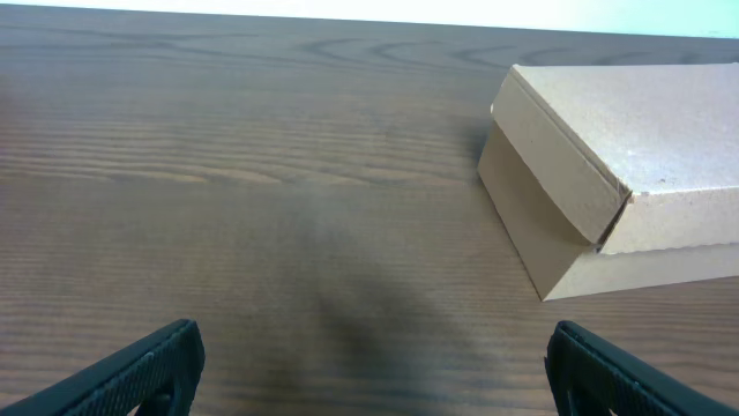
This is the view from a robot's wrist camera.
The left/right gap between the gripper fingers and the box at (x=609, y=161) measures 124mm right.
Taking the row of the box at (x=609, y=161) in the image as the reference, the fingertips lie below it.
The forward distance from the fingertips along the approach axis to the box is 114mm.
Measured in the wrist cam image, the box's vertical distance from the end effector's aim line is 10mm up.
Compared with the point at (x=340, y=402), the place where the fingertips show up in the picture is higher.
